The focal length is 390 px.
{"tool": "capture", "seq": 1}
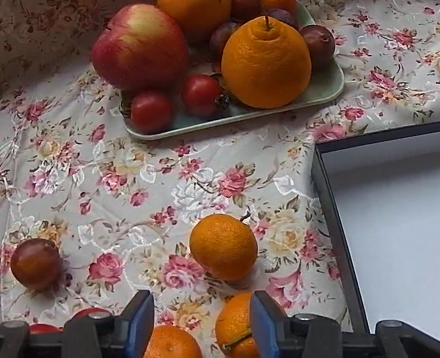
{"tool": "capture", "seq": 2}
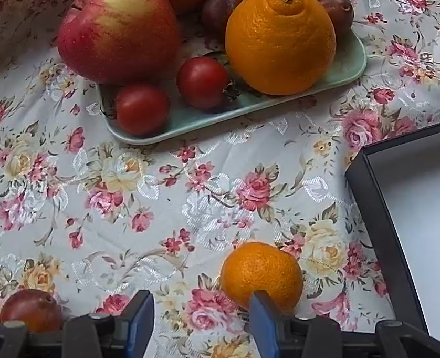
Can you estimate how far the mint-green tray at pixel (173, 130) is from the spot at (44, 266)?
12.0 cm
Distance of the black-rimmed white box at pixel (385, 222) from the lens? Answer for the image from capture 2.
18.6 cm
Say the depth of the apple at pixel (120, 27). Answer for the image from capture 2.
20.2 cm
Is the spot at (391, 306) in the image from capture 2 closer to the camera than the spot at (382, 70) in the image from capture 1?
Yes
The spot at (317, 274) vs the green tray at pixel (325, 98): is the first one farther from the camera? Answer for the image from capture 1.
No
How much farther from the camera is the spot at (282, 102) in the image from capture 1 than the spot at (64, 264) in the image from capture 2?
6.7 cm
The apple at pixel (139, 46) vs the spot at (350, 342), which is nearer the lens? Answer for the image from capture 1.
The spot at (350, 342)
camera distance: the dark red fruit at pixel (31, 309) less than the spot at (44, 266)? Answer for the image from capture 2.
Yes
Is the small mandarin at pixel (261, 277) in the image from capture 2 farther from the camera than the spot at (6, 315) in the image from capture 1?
No
